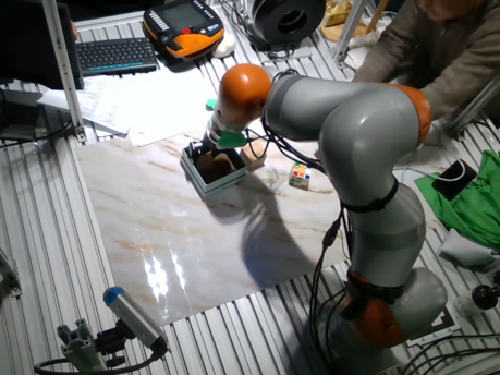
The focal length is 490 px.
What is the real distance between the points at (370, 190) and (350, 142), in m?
0.098
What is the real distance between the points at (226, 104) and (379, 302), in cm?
55.3
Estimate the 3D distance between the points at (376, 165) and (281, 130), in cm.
24.6
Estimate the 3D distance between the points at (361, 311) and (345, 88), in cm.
42.8
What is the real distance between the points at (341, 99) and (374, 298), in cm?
38.1
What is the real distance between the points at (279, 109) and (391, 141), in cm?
25.4
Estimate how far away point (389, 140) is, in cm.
81.2
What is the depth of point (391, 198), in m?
0.861
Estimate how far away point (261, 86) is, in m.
1.117
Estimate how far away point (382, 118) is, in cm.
81.0
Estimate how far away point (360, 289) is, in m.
0.958
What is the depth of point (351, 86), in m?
0.935
